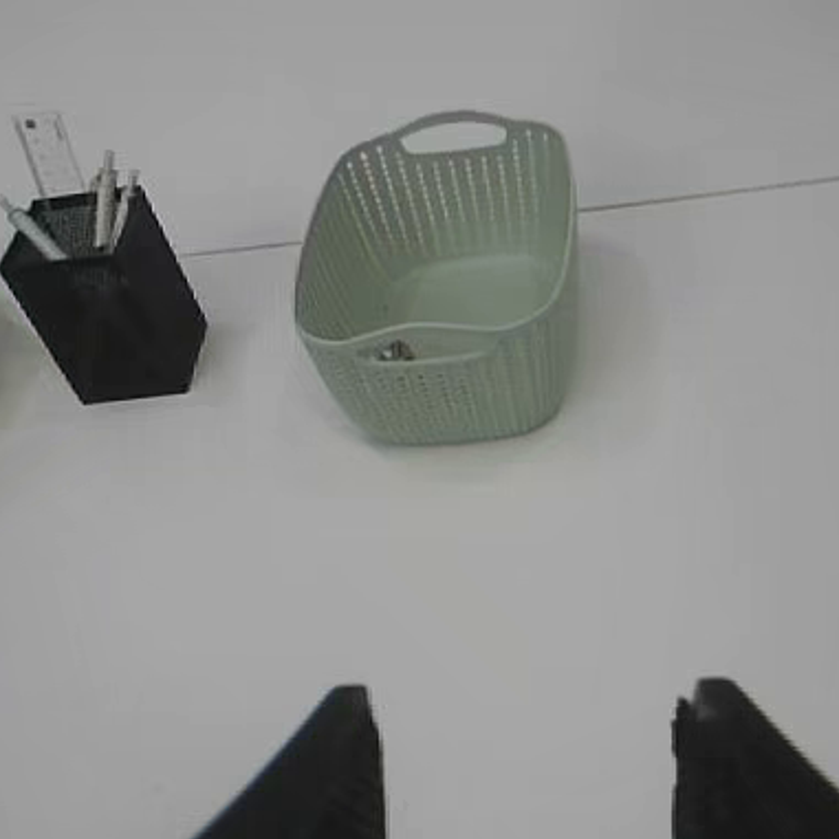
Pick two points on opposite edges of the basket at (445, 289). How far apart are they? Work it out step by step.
Actual span: about 16.3 cm
Edges: (296, 275), (576, 281)
Span in pixels = sqrt((576 - 296)^2 + (281 - 275)^2) = 280 px
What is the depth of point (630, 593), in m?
0.54
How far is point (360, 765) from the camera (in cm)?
10.3
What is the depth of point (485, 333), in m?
0.54
